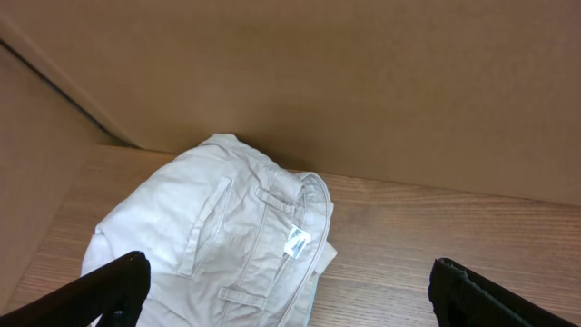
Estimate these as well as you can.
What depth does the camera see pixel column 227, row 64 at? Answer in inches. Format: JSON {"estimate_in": 11.8}
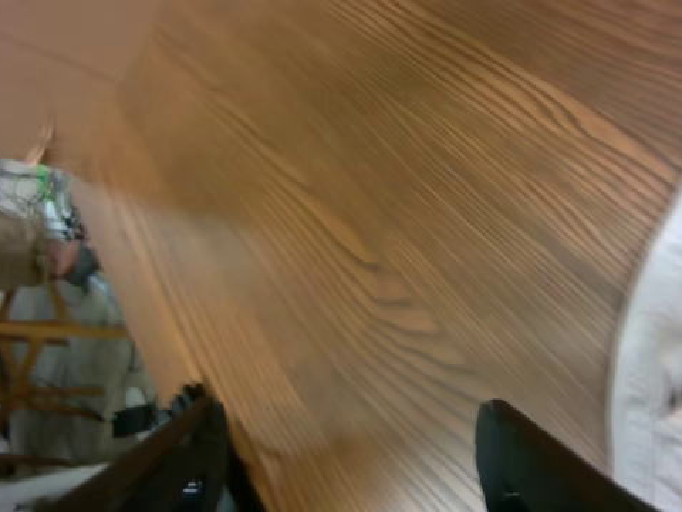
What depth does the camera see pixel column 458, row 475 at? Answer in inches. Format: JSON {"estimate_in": 11.0}
